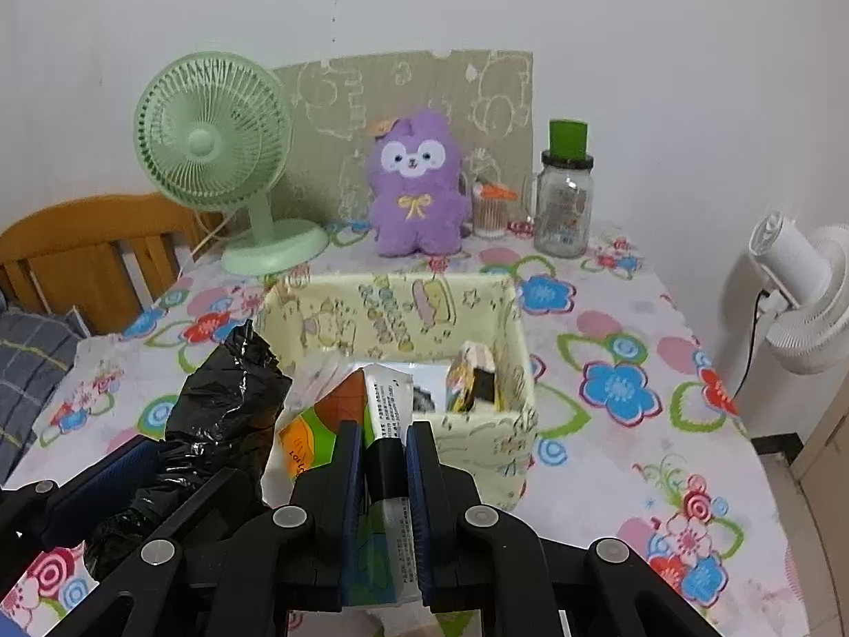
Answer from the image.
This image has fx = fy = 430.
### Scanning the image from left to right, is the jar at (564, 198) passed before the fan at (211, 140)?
no

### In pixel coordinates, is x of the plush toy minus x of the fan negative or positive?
positive

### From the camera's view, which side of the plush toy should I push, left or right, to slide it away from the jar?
right

